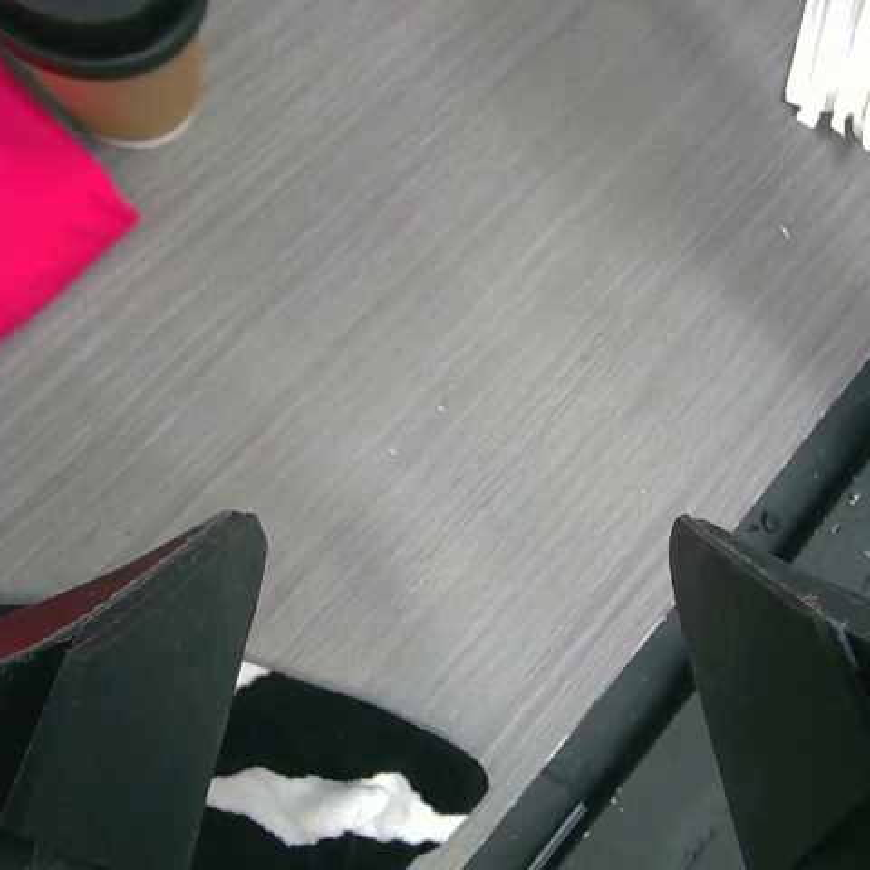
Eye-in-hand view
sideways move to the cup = Left: 13.0 cm
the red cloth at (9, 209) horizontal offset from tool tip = Left: 20.3 cm
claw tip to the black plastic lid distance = 24.3 cm
